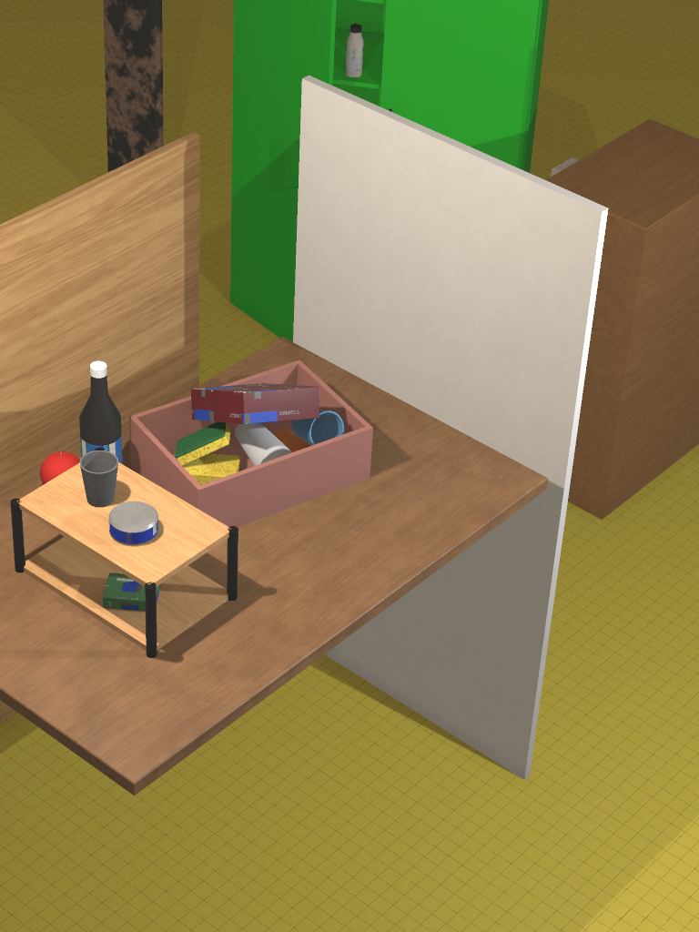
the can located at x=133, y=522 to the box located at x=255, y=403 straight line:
0.38 m
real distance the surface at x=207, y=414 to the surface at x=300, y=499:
0.24 m
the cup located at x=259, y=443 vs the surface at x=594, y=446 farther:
the surface at x=594, y=446
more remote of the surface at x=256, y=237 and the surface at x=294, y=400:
the surface at x=256, y=237
